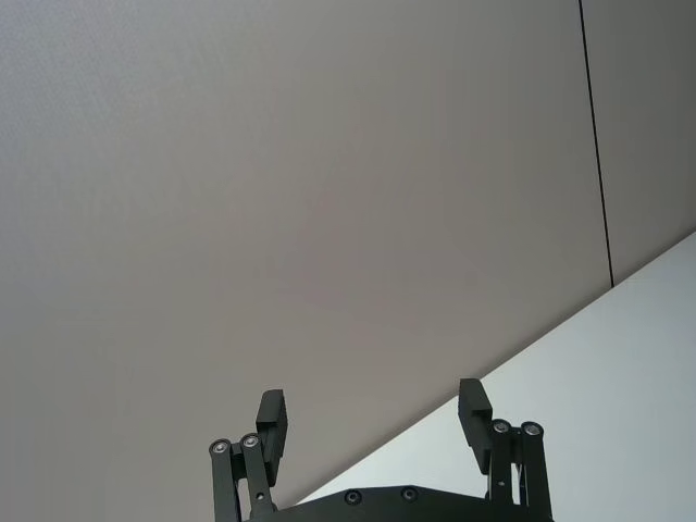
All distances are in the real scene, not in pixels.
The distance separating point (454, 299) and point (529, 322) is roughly 11.4 centimeters.
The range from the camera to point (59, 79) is 25.4 centimeters.
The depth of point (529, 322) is 48.3 centimeters.
